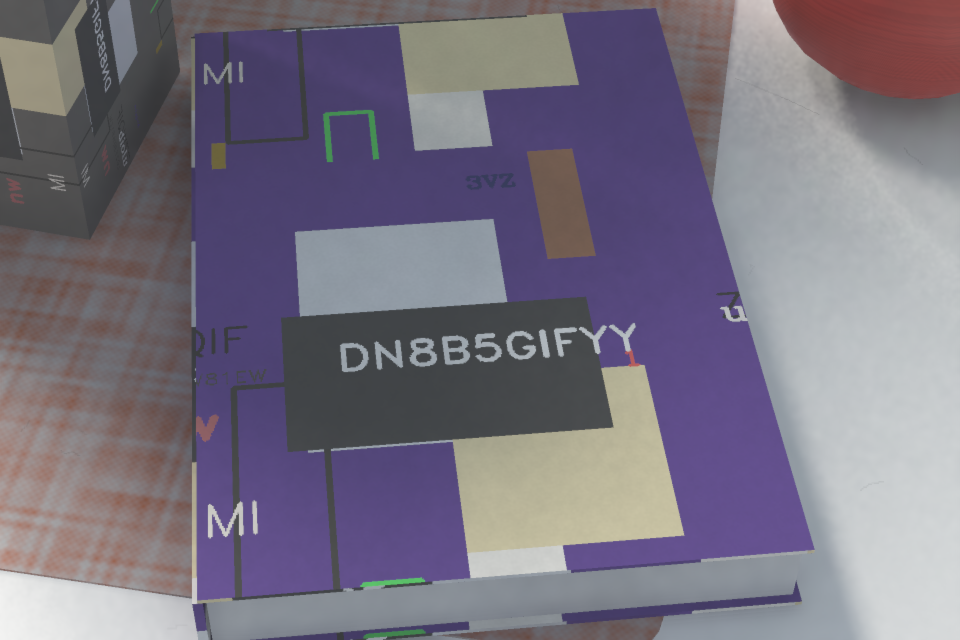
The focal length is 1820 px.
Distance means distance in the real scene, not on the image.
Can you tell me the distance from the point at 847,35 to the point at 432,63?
104 millimetres

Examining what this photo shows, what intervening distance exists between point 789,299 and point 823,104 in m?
0.075

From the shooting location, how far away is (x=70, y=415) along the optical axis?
404mm

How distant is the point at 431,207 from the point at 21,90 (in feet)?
0.317

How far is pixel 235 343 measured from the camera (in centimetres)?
39.4

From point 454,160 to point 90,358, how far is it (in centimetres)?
9.8

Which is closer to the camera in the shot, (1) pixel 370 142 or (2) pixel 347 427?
(2) pixel 347 427

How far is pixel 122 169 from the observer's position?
45.6 cm

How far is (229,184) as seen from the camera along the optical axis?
0.430 metres

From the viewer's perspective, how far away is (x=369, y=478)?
369 millimetres

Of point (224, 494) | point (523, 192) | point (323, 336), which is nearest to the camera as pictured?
point (224, 494)

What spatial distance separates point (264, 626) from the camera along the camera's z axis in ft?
1.181

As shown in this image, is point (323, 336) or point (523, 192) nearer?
point (323, 336)

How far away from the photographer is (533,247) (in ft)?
1.367

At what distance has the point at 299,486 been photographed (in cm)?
36.7

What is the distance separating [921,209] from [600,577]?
151mm

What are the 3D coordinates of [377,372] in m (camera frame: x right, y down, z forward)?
(-0.022, 0.011, 0.389)

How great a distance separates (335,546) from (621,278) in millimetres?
96

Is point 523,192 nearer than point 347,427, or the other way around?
point 347,427

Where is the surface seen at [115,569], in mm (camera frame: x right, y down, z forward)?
(-75, 51, 375)

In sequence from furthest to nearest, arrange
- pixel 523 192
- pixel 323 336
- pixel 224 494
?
pixel 523 192 > pixel 323 336 > pixel 224 494

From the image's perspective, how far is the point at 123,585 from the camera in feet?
1.222

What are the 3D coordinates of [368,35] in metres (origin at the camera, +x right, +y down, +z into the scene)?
(-0.029, -0.073, 0.470)
